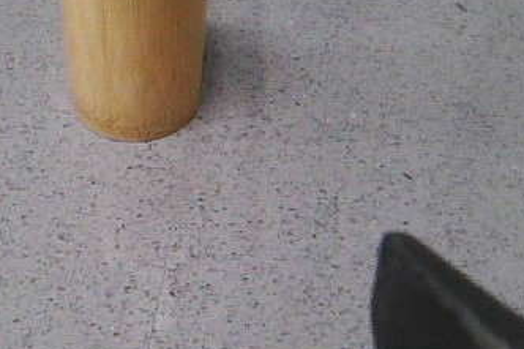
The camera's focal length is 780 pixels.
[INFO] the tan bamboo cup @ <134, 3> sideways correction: left 1.7cm
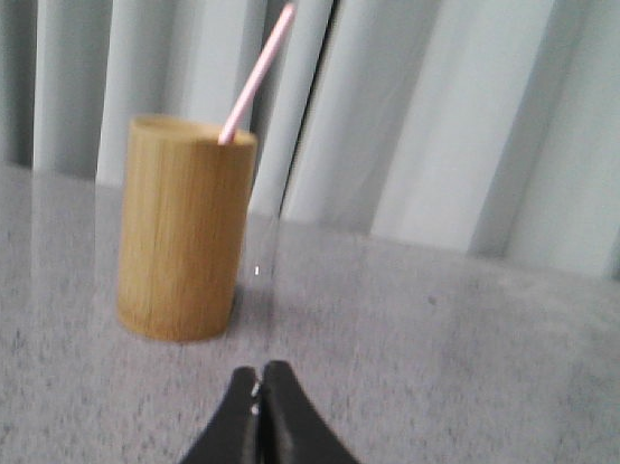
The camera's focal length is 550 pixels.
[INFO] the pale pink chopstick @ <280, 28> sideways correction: right 1.0cm
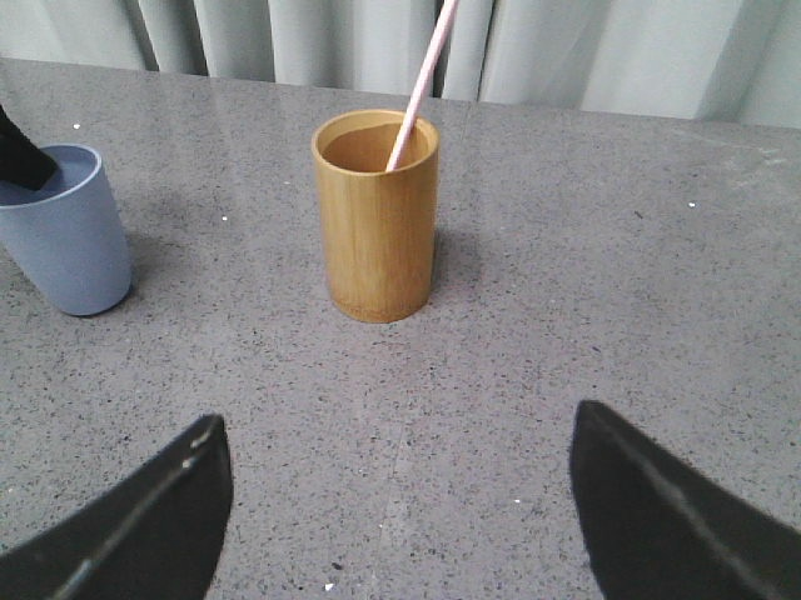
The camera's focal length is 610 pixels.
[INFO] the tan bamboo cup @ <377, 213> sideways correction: left 1.7cm
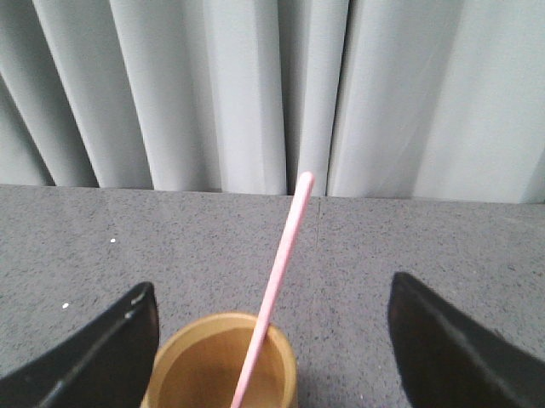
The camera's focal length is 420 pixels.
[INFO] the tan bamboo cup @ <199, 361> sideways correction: left 4.6cm
